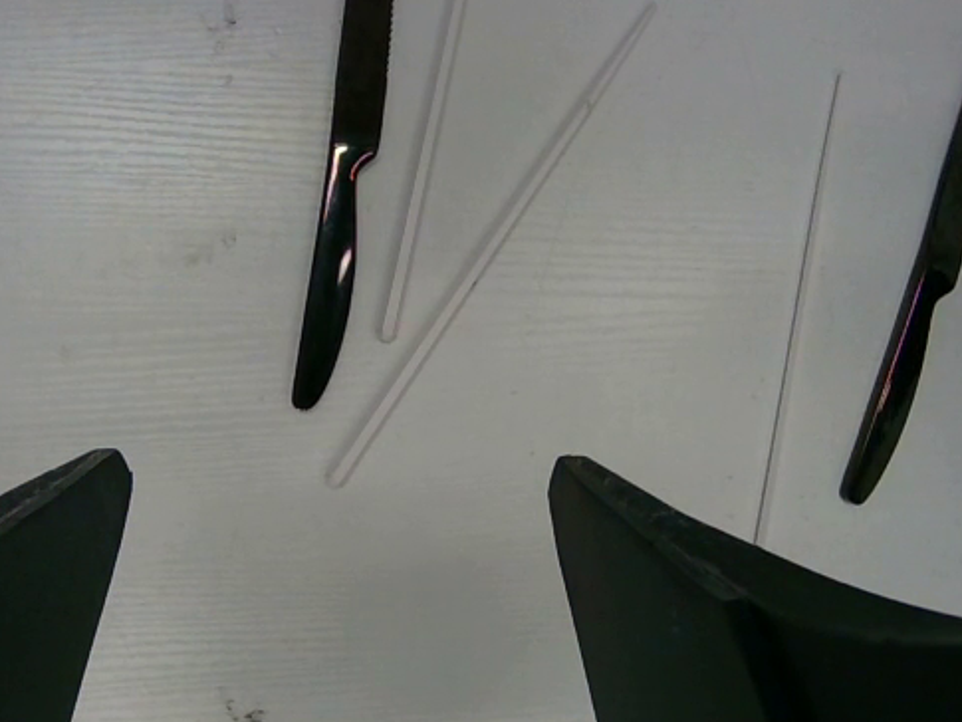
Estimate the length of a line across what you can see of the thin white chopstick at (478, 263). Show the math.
True size: about 23.2 cm
Edge pixels: (331, 485), (651, 5)
Apparent size = sqrt((651 - 331)^2 + (485 - 5)^2) = 577 px
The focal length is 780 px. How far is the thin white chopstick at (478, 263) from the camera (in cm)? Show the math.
Depth = focal length * true size / apparent size = 780 * 23.2 / 577 = 31.4 cm
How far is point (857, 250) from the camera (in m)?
0.329
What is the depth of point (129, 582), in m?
0.302
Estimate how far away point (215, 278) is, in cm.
29.7
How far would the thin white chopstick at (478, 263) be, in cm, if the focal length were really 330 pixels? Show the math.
Depth = focal length * true size / apparent size = 330 * 23.2 / 577 = 13.3 cm
